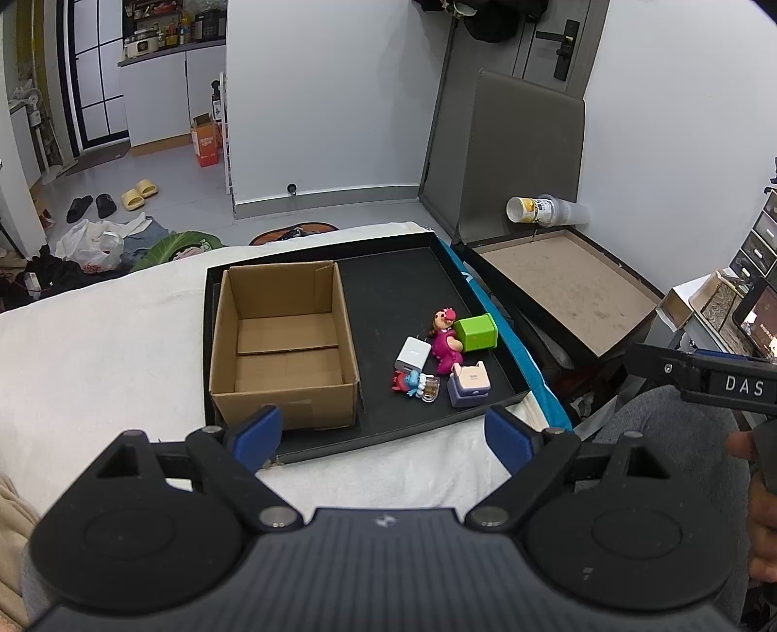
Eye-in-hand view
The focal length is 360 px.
**Question:** How wide must the gripper open to fit around the green cube? Report lengths in meters.
**Answer:** roughly 0.06m

**Question:** Say the depth of the white bed cover. Report lengths in meters.
**Answer:** roughly 0.44m

**Question:** Which object, the cardboard box at (281, 336) or the black tray at (400, 279), has more distance to the camera?
**Answer:** the black tray

